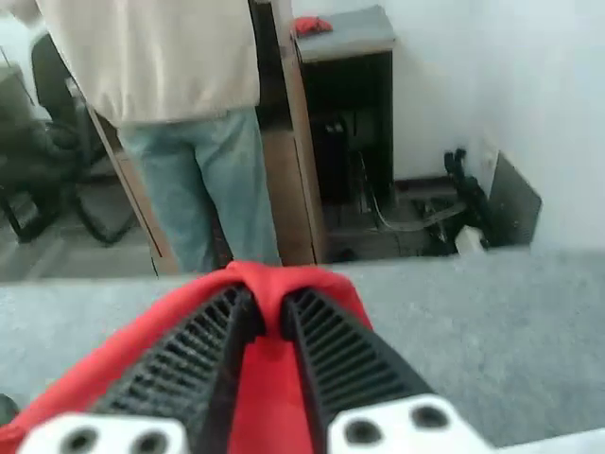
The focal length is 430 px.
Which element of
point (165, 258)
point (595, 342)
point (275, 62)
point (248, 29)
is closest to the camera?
point (595, 342)

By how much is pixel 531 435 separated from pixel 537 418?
0.016 meters

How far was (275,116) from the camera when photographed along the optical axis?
1.056 m

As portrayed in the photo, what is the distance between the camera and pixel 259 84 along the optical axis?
0.936m

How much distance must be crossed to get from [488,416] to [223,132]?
74.0cm

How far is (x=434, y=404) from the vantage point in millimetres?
78

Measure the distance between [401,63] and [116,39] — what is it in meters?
1.029

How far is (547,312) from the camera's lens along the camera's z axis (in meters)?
0.404

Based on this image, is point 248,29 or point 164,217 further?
point 164,217

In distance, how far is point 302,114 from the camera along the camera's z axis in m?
1.141

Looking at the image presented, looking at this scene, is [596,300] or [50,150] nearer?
[596,300]

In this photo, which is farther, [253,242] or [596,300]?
[253,242]

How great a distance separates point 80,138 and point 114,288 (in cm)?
169.6

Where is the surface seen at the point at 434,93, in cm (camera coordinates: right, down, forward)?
(49.4, -46.1, 155.2)

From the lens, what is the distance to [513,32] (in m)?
1.164

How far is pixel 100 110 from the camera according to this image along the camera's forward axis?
0.895 meters

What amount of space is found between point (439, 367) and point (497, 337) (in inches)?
2.51

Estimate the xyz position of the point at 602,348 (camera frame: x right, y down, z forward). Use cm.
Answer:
(26.0, 10.8, 36.5)

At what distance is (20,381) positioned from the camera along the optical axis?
1.444 feet

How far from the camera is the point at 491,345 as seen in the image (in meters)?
0.387

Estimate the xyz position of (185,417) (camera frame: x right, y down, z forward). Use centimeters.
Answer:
(-2.0, 3.6, 7.9)

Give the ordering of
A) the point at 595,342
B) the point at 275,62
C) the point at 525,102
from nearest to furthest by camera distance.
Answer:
the point at 595,342 → the point at 275,62 → the point at 525,102

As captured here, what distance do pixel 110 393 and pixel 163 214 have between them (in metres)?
1.016
